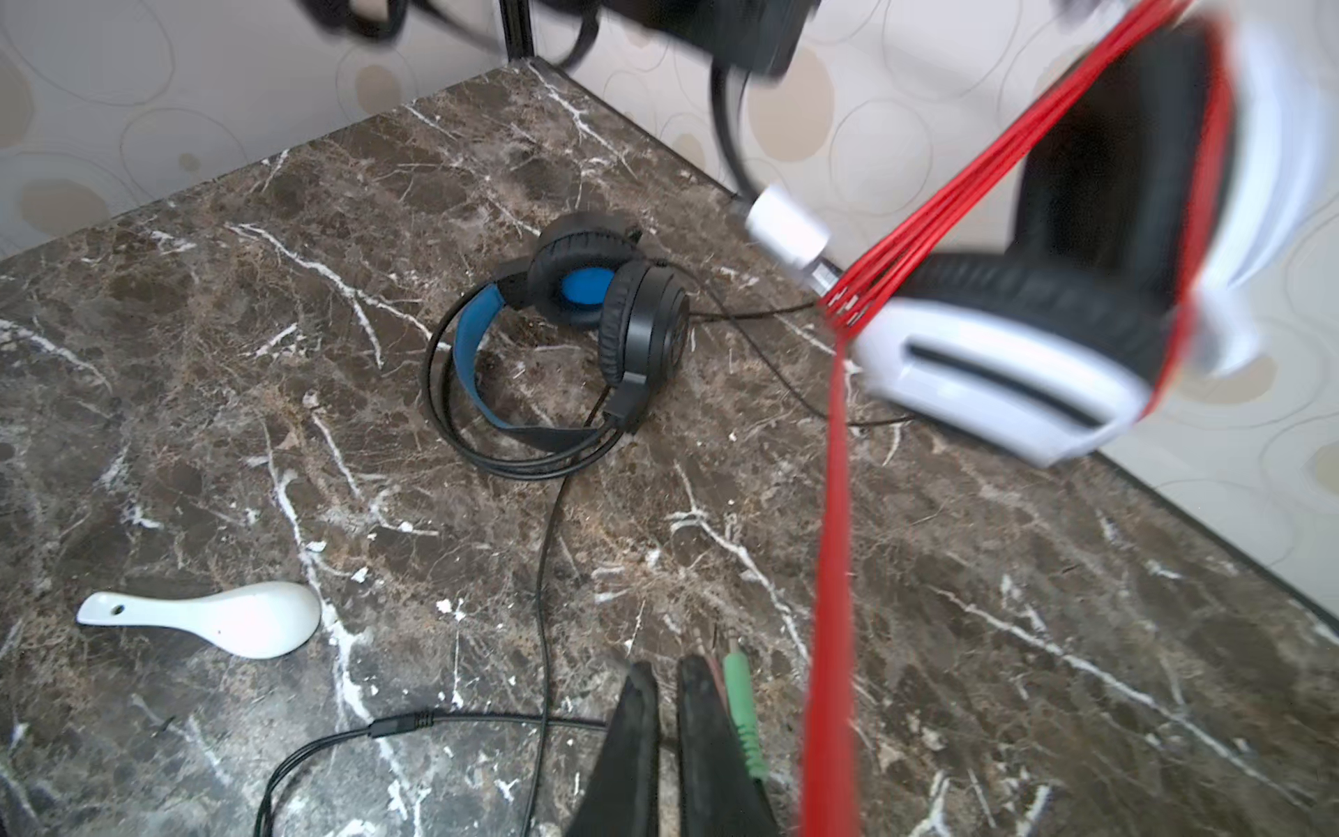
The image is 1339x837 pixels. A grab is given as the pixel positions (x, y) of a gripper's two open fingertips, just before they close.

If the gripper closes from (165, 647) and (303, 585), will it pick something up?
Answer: No

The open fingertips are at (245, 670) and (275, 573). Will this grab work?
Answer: Yes

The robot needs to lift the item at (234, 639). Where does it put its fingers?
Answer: [[213, 671], [244, 575]]

